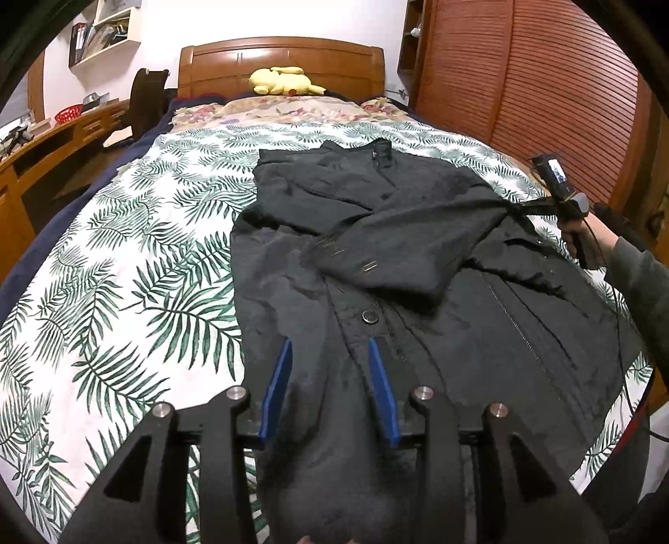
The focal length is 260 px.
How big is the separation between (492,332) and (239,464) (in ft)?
0.708

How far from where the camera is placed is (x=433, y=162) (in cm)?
54.8

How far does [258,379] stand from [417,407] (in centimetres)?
5.4

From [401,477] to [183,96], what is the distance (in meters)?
1.958

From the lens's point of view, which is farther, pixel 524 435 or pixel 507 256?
pixel 507 256

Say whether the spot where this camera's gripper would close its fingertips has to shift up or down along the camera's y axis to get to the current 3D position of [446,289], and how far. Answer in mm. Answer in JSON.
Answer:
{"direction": "up", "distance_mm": 24}

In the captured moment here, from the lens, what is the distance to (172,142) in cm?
63.9

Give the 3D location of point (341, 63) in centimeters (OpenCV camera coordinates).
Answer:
(7.0, -150.9, 133.4)

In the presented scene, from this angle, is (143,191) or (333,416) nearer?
(333,416)

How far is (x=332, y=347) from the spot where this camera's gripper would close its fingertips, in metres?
0.049

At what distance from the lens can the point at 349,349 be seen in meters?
0.180

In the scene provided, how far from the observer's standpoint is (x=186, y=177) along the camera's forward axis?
415 mm

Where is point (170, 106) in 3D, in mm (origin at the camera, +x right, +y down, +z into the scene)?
(-942, -1005, 1021)

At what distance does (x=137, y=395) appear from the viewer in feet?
0.444

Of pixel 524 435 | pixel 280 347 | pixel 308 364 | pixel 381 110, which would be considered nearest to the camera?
pixel 524 435

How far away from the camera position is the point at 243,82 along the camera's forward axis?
4.039 ft

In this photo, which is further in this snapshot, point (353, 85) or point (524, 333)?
point (353, 85)

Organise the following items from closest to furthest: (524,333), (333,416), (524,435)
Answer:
1. (524,435)
2. (333,416)
3. (524,333)

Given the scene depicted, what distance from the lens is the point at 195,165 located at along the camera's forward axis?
46.5 centimetres

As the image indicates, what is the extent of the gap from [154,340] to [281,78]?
161.1 cm

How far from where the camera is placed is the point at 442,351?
0.174 meters

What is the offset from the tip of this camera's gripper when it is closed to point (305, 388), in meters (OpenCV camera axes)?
(-0.016, 0.031, 0.012)

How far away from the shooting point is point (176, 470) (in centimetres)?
4.6

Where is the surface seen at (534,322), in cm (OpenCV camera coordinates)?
(22.0, 4.7, 21.0)

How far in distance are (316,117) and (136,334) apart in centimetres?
117.2

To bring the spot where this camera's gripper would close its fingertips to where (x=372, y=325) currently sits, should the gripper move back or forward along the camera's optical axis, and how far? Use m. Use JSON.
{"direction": "forward", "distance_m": 0.068}

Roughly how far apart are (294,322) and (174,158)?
1.931ft
